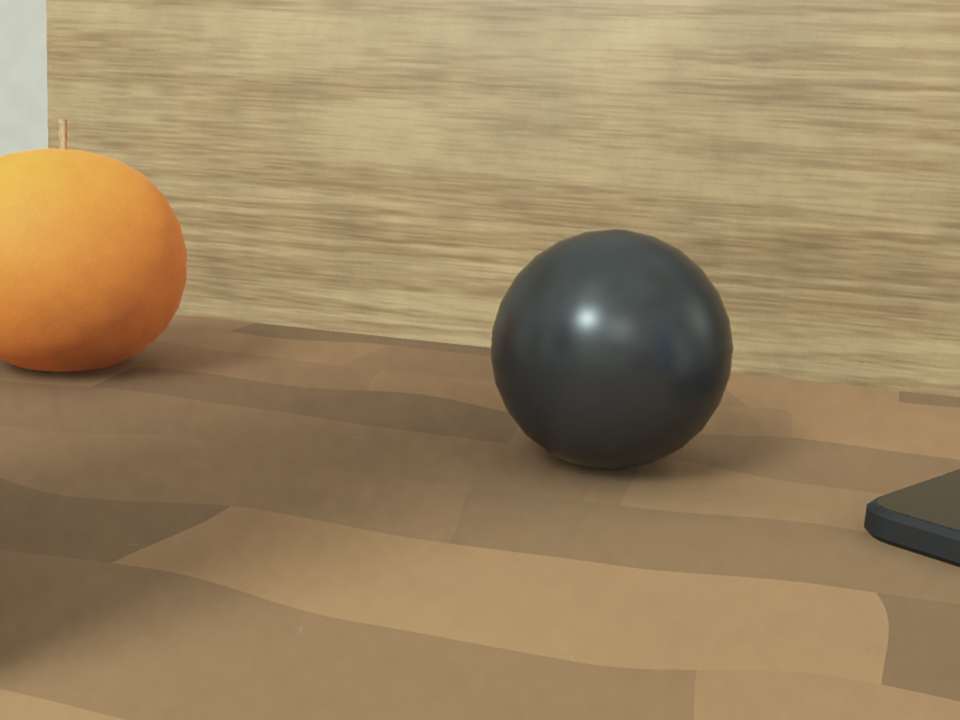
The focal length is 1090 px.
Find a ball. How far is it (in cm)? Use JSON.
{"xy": [611, 349], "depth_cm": 27.0}
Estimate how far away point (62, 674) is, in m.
0.173
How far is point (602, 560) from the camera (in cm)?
23.6
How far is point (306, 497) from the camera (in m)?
0.265
